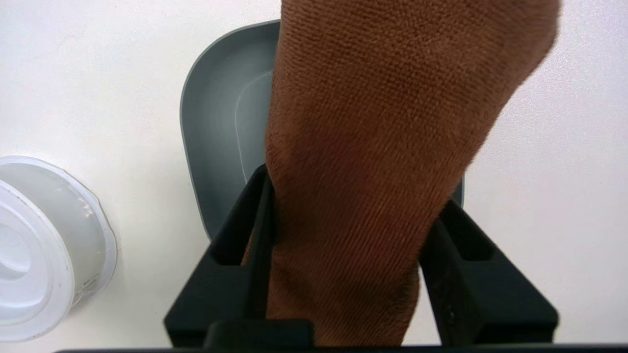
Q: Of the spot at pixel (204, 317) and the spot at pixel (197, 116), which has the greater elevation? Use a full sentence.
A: Of the spot at pixel (204, 317) and the spot at pixel (197, 116), the spot at pixel (204, 317) is higher.
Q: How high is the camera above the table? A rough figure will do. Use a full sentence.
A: The lens's height over the table is 7 inches.
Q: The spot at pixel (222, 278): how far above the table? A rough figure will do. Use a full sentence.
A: The spot at pixel (222, 278) is 4 inches above the table.
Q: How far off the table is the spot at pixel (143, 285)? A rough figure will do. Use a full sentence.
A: Measured up from the table, the spot at pixel (143, 285) is at 0 inches.
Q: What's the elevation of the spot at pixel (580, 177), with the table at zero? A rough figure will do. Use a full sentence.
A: The spot at pixel (580, 177) is 0 inches above the table.
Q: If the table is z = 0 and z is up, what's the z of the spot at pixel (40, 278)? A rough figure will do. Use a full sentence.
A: Measured up from the table, the spot at pixel (40, 278) is at 1 inch.
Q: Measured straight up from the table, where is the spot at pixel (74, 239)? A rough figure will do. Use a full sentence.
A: Measured up from the table, the spot at pixel (74, 239) is at 1 inch.
